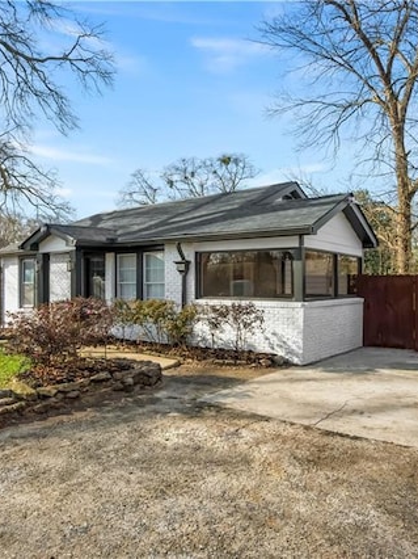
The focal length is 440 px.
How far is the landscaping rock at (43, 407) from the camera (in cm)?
559.2
